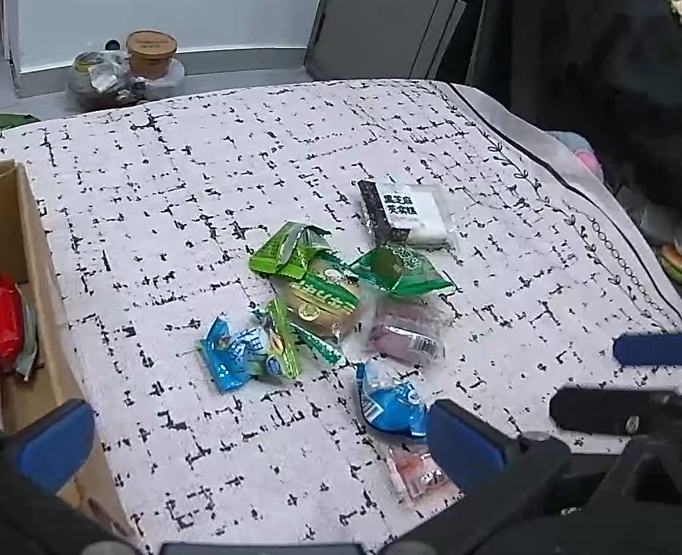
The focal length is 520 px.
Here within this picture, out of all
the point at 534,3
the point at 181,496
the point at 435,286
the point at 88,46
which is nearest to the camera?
the point at 181,496

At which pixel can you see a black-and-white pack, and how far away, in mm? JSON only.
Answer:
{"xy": [403, 213], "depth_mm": 406}

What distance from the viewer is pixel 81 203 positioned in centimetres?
36.2

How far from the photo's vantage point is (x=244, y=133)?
462 millimetres

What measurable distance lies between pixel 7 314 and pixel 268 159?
0.884 ft

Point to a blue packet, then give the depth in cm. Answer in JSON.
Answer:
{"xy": [393, 398], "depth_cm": 29.0}

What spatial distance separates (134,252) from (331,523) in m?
0.227

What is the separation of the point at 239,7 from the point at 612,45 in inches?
47.01

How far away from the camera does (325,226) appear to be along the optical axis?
413 mm

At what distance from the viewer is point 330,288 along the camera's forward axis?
34.5 centimetres

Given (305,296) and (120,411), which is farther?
(305,296)

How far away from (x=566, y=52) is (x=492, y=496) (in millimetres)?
612

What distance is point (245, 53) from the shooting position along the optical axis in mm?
1496

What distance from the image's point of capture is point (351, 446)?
0.955 ft

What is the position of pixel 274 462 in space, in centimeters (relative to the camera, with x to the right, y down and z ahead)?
(-3.4, 10.2, 27.1)

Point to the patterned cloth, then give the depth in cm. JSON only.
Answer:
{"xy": [198, 178], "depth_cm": 41.0}

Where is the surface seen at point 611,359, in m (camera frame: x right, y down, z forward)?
(0.229, 0.067, 0.390)

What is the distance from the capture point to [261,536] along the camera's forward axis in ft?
0.782

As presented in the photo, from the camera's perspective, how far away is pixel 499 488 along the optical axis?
7.7 cm

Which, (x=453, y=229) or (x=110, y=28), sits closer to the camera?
(x=453, y=229)
